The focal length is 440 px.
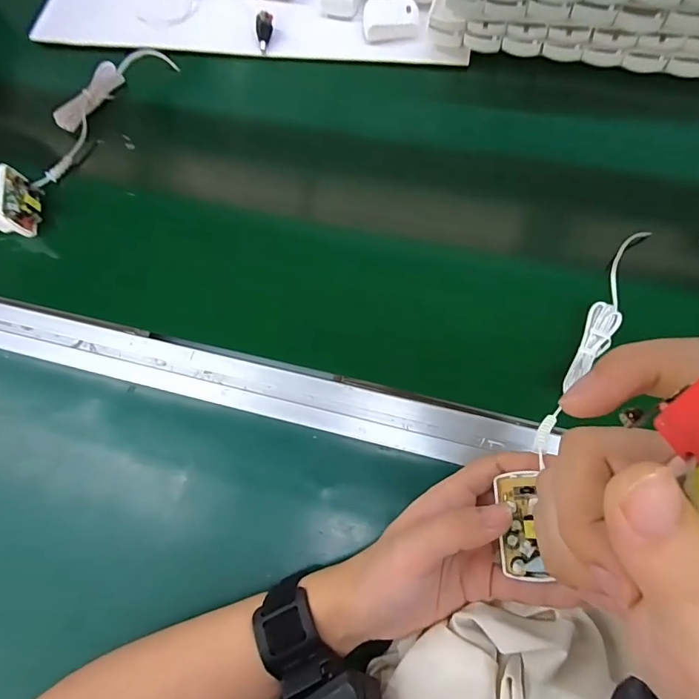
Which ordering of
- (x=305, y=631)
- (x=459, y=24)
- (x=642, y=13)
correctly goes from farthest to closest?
(x=459, y=24)
(x=642, y=13)
(x=305, y=631)

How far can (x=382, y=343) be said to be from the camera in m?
0.673

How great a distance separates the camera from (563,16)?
1.328ft

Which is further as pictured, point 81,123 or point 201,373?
point 81,123

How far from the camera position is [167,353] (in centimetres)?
40.2

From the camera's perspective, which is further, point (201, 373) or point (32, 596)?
point (32, 596)

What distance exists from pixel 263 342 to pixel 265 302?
0.174 ft

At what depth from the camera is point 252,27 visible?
0.513 metres

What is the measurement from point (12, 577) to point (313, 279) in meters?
0.969

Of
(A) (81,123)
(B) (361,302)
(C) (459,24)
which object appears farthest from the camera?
(B) (361,302)

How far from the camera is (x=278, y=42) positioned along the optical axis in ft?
1.676

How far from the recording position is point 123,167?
0.488 meters

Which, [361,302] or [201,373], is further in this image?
[361,302]

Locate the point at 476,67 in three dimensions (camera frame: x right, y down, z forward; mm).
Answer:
(140, -307, 479)

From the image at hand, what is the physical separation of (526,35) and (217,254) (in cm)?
40.0

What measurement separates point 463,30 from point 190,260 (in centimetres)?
38.0

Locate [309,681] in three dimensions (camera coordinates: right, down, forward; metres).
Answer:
(-0.022, 0.192, 0.257)

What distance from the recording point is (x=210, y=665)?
0.262m

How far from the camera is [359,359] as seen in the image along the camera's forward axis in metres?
0.668

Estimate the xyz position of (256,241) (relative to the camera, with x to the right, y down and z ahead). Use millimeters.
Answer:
(-114, -135, 569)

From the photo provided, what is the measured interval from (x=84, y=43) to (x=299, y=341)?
0.456 meters

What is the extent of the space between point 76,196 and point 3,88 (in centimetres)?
47.8

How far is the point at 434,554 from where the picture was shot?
22.5 cm
